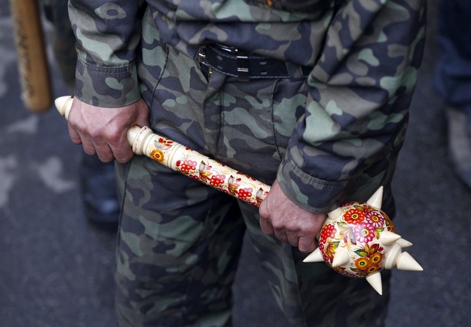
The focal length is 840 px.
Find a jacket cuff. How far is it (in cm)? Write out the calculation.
Location: (309, 188)
Endpoints: (278, 171), (339, 204)
Apparent span = √((339 − 278)² + (204 − 171)²) = 69 px
Actual span ≈ 11.3 cm
Distance = focal length × actual span ÷ apparent span = 840 × 11.3 ÷ 69 = 137.6 cm
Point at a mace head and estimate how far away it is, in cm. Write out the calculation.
Location: (361, 241)
Endpoints: (322, 227), (422, 269)
Apparent span = √((422 − 322)² + (269 − 227)²) = 108 px
Actual span ≈ 17.9 cm
Distance = focal length × actual span ÷ apparent span = 840 × 17.9 ÷ 108 = 139.2 cm
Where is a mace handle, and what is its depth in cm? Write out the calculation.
Location: (187, 161)
Endpoints: (54, 102), (265, 196)
Apparent span = √((265 − 54)² + (196 − 102)²) = 231 px
Actual span ≈ 40.7 cm
Distance = focal length × actual span ÷ apparent span = 840 × 40.7 ÷ 231 = 148.0 cm
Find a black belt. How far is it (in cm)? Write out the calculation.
Location: (248, 64)
Endpoints: (198, 55), (308, 74)
Apparent span = √((308 − 198)² + (74 − 55)²) = 112 px
Actual span ≈ 18.2 cm
Distance = focal length × actual span ÷ apparent span = 840 × 18.2 ÷ 112 = 136.5 cm
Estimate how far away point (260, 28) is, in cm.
130.8
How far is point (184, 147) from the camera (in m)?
1.50
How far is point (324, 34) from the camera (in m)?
1.30
